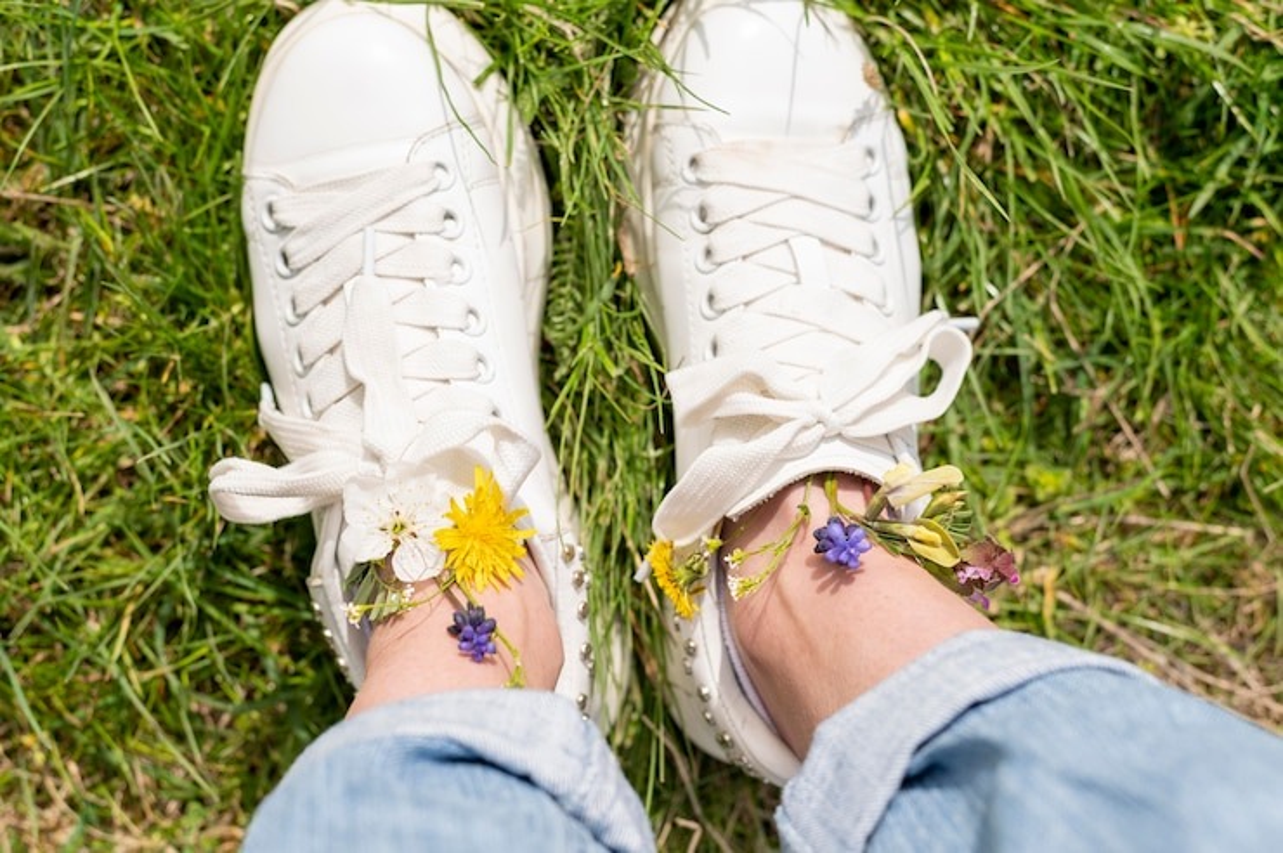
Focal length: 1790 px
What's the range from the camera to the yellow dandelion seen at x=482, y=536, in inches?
21.5 inches
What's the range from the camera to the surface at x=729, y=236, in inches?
24.3 inches
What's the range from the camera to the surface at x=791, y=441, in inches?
21.9 inches
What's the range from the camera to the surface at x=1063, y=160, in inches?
25.2 inches
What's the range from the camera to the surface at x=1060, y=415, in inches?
26.7 inches
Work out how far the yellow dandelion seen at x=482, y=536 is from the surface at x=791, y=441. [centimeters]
10.0 centimeters
